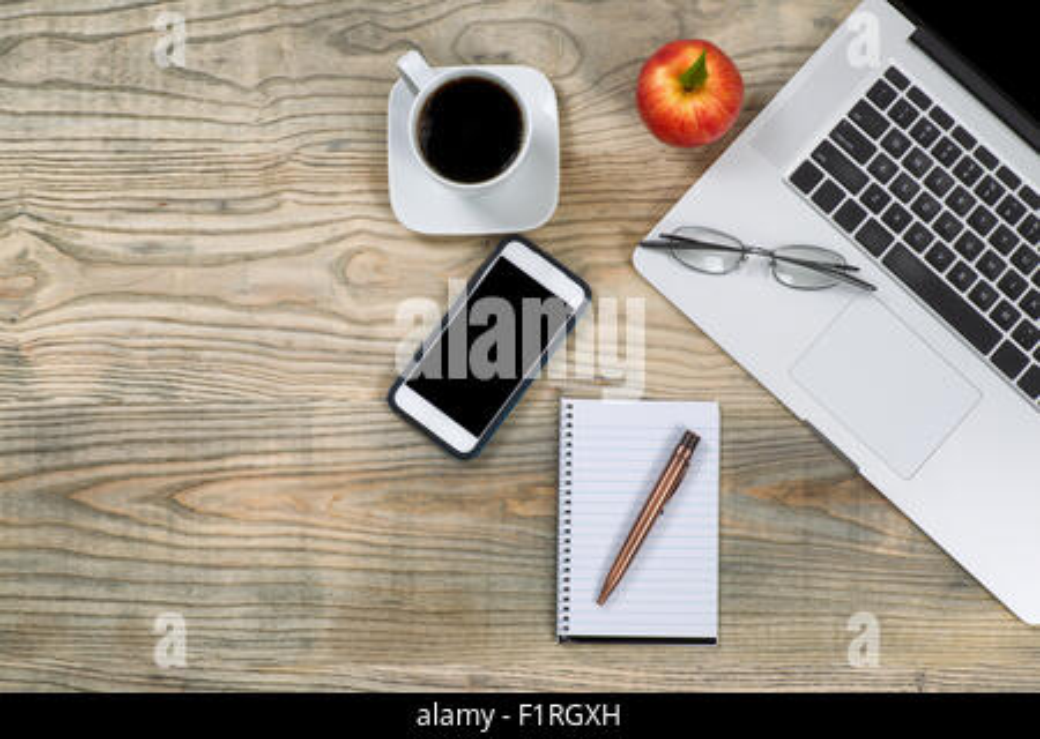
The estimated length of the spiral notepad seen at (608, 516) is 152 millimeters.
In reality, the white smartphone seen at (491, 347) is 70 millimeters wide.
The real-world width of the white saucer seen at (504, 197) is close to 114 millimeters.
Along its longest axis, the eyeglasses seen at (738, 252) measures 151 millimeters.
To fit around the spiral notepad seen at (608, 516), the fingers should spread 101 millimeters.
In this image, the depth of the spiral notepad seen at (608, 516) is roughly 772 millimeters.
The span of the ballpoint pen seen at (650, 511) from edge to edge is 11 millimeters.
